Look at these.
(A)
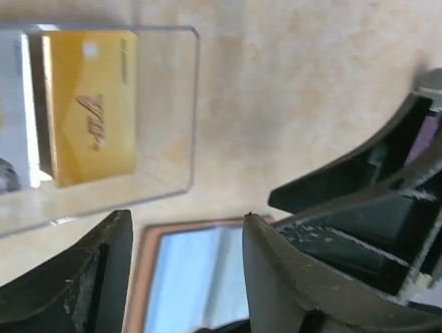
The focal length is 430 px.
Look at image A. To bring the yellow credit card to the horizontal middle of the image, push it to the right.
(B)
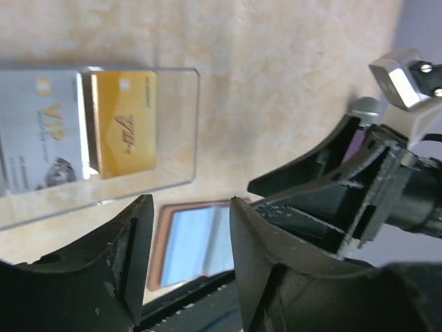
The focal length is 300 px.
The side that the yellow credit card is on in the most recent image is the left.
